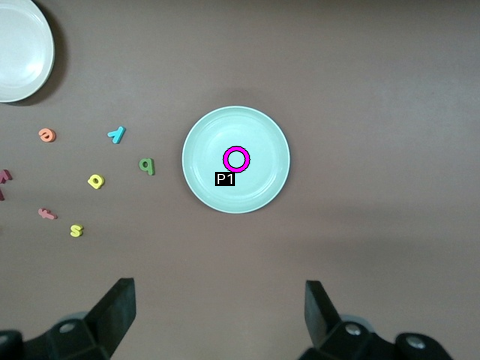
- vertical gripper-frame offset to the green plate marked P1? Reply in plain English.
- Jog 5.5 cm up.
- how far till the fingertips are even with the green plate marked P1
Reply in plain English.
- Approximately 40.3 cm.
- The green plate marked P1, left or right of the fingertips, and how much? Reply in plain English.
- 0.4 cm right to line up with the green plate marked P1.
